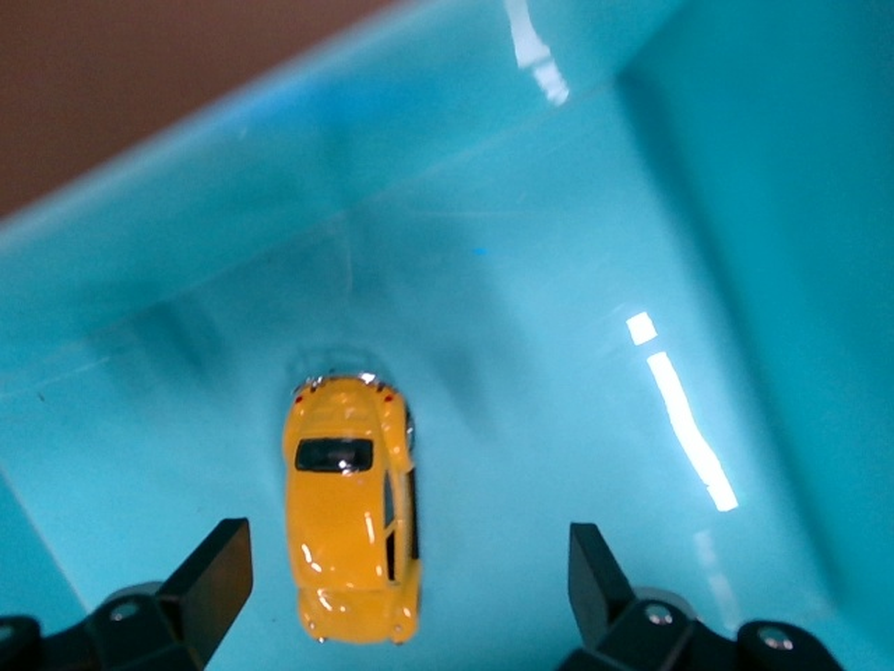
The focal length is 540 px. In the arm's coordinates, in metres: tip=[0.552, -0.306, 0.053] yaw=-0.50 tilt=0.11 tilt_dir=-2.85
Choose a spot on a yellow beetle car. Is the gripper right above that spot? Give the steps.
Yellow beetle car: pixel (349, 510)
Spot straight below the gripper: (431, 462)
Gap right in the image ≈ -0.024 m
Gap up in the image ≈ -0.002 m
Image right, in the arm's axes = (cos(yaw), sin(yaw)) = (cos(-0.50), sin(-0.50)) = (0.878, -0.479)
Image up, in the arm's axes = (-sin(yaw), cos(yaw)) = (0.479, 0.878)
Move = gap right * image right + gap up * image up = -0.024 * (0.878, -0.479) + (-0.002) * (0.479, 0.878) = (-0.022, 0.010) m
New position = tip + move = (0.552, -0.306) + (-0.022, 0.010) = (0.530, -0.296) m
Length of the move = sqrt((-0.022)^2 + 0.010^2) = 0.024 m
Lined up (within 0.02 m)? 0.024 >= 0.02, so no
